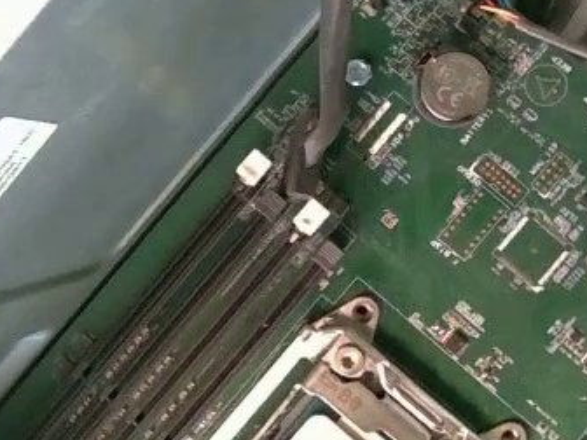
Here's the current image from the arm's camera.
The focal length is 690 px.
The range from the camera to the spot at pixel (400, 294) is 20.1 centimeters.
The range from the camera to the spot at pixel (524, 192) is 19.8 centimeters.
The range from the camera to the spot at pixel (413, 154) is 20.0 centimeters.
